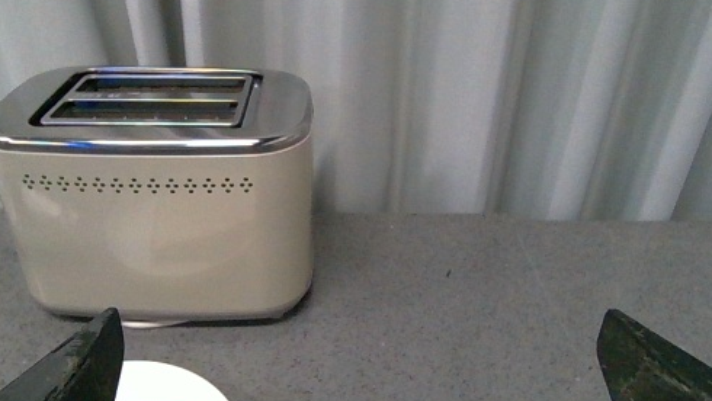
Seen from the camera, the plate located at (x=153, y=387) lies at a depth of 43 cm.
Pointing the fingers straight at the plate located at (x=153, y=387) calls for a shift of 12 cm to the left and 27 cm down.
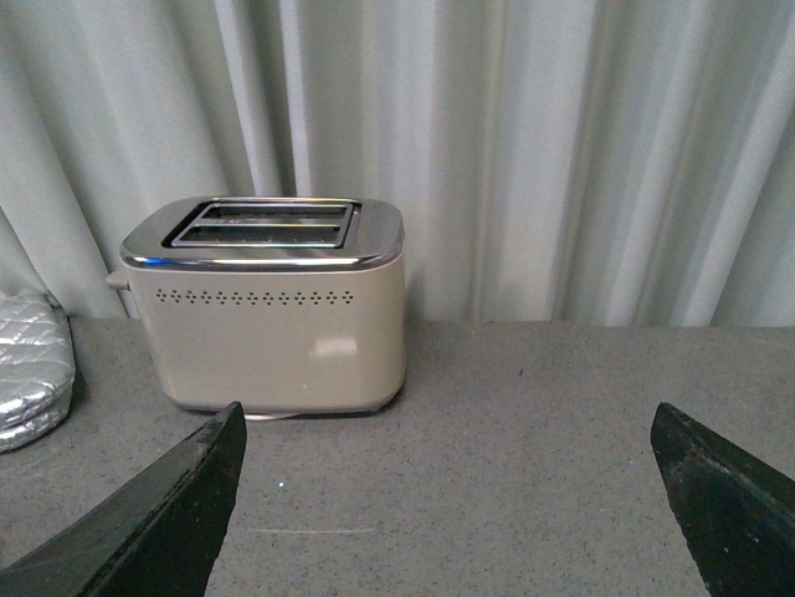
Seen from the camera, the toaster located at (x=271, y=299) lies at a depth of 42 cm.
